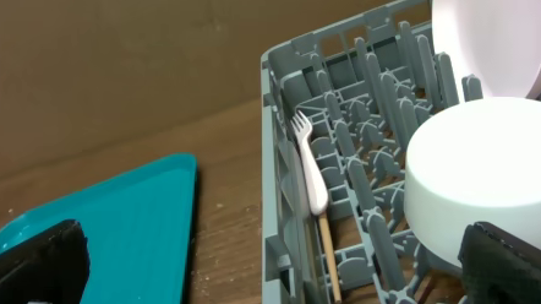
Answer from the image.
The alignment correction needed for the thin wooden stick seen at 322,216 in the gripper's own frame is 1.5 in right and 6.0 in down.
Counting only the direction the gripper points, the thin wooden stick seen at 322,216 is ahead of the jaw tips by 7.2 in.
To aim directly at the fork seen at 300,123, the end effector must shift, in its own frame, down.
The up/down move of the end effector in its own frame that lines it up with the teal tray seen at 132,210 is 10.1 in down.
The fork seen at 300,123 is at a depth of 17.5 in.
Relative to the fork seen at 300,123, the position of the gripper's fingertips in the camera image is lower.
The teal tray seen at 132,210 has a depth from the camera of 19.1 in.
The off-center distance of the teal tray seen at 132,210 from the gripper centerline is 6.9 in left.
